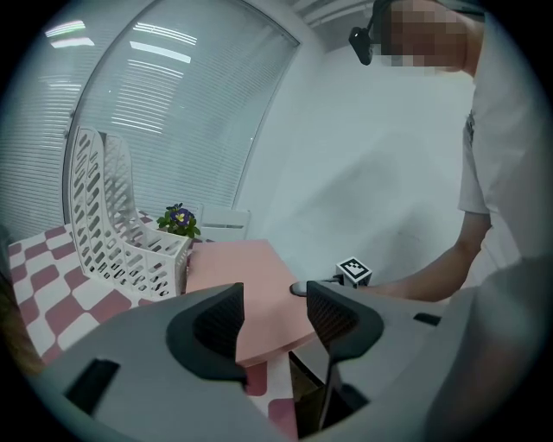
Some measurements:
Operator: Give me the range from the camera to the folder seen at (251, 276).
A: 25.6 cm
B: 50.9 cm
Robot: A
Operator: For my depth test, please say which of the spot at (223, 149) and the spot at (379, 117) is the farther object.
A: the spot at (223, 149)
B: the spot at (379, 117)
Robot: A
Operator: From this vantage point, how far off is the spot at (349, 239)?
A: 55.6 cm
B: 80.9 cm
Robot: A
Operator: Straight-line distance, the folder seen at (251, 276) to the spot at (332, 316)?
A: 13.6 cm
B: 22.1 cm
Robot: B
